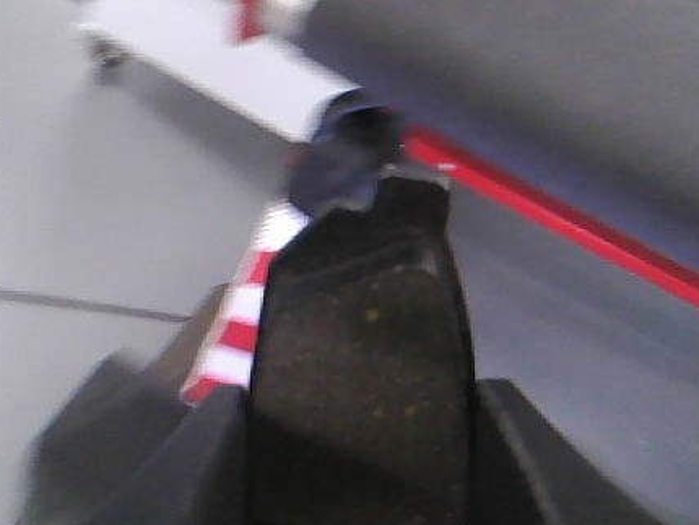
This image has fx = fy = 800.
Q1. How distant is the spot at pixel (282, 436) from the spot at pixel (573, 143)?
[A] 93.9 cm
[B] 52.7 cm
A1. B

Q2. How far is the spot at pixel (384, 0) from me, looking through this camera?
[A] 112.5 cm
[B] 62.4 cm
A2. B

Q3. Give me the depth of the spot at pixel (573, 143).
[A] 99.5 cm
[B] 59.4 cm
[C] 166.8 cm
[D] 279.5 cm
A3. B

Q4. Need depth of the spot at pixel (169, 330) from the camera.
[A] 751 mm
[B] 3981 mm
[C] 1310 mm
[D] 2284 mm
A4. C

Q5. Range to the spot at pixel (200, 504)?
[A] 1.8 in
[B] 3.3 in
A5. B

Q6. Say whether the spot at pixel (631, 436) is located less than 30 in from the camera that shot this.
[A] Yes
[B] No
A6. B

